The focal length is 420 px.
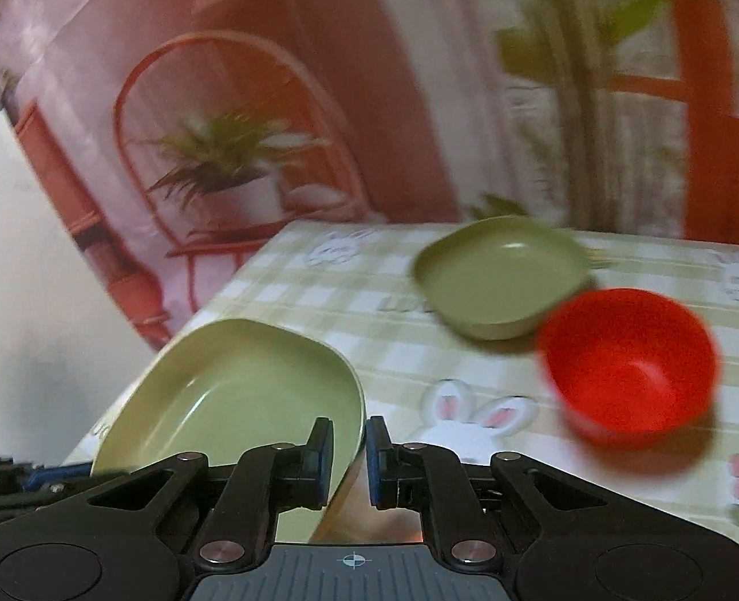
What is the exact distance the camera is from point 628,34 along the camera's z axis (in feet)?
0.969

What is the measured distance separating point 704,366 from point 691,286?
14.2 cm

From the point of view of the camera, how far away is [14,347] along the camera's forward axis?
0.860m

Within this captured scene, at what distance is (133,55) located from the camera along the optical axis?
48.2 centimetres

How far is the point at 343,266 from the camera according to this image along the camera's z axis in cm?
49.3

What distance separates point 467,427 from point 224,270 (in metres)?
0.626

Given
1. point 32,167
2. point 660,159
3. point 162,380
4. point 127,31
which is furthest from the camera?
point 32,167

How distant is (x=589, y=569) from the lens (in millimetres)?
47

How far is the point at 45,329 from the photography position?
0.917 metres

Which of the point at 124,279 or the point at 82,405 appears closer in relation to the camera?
the point at 124,279

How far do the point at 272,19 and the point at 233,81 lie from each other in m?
0.111

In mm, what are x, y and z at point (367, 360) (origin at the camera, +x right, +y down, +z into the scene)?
(-2, 50, 358)

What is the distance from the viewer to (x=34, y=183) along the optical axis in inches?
32.24

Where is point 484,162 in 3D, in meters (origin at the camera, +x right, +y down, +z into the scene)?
(0.136, -0.163, 0.477)

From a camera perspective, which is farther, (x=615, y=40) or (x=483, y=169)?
(x=483, y=169)

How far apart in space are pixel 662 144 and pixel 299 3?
416mm

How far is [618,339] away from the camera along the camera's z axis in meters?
0.266

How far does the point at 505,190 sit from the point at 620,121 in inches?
6.66

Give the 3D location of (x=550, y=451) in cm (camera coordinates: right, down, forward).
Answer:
(11.4, 9.3, 24.0)

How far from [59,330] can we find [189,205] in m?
0.632

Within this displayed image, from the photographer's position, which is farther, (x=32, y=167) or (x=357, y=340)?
(x=32, y=167)

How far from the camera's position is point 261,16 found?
41.2 centimetres

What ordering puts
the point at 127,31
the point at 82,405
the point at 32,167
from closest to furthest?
the point at 127,31, the point at 32,167, the point at 82,405
